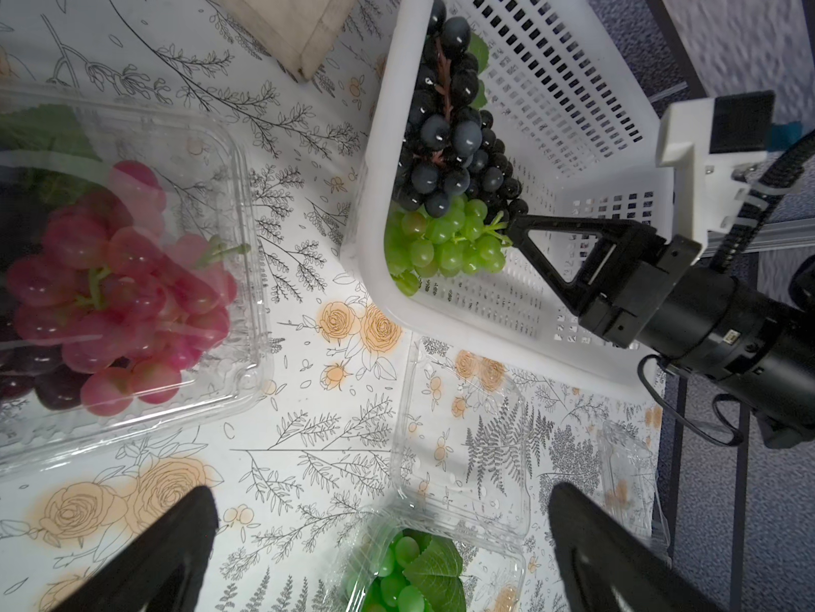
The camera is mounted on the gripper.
In the left-right direction, the white perforated plastic basket seen at (574, 126) is displaced from the claw by 19.8 cm to the right.
The side-to-side move that centers the gripper on the container seen at (211, 154) is 10.3 cm to the left.
Counting only the direction the gripper points, the lid seen at (72, 275) is ahead of the jaw tips by 5.2 cm.
